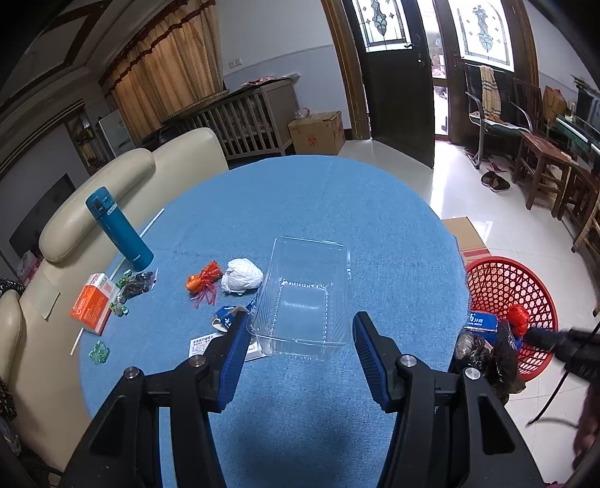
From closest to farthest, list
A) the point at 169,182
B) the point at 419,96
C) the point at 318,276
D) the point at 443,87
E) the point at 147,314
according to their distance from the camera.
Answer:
the point at 318,276, the point at 147,314, the point at 169,182, the point at 419,96, the point at 443,87

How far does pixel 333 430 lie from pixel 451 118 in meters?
2.693

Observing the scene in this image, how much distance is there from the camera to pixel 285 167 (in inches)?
24.43

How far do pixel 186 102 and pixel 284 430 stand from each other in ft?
11.593

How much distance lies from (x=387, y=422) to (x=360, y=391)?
4.6 cm

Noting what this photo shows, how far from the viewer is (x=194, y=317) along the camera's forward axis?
1.069 feet

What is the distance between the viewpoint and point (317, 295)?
0.493 ft

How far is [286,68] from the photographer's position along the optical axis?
182.9 centimetres

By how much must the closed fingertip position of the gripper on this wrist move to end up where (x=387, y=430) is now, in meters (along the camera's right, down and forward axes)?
(0.086, 0.133, 0.035)

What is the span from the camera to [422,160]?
1634mm

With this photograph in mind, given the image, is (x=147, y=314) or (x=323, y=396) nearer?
(x=323, y=396)

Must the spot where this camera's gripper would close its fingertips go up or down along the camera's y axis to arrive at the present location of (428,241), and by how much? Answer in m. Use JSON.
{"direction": "up", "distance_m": 0.061}

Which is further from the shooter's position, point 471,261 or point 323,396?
point 471,261

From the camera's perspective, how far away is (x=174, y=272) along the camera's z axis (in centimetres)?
41.6

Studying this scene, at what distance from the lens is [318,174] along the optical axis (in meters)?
0.544

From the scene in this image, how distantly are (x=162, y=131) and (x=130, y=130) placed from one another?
112.0 centimetres

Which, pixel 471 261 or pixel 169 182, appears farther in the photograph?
pixel 169 182

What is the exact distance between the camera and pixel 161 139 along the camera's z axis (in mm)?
2701

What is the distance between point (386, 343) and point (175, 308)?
36.5cm

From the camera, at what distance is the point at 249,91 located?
155.3 cm

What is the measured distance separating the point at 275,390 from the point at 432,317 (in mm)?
201

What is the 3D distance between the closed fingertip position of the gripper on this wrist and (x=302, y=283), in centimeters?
3.1

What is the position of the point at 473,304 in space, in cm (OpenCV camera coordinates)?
(36.3, 9.6, 37.4)

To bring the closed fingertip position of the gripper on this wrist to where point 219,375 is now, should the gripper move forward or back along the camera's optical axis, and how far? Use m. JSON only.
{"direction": "back", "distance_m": 0.064}

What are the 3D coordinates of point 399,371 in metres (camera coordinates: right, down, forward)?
(0.035, 0.040, 0.069)

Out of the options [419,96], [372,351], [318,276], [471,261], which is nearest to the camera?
[372,351]

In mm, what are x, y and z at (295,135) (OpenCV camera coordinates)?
(-39, -1177, 1998)
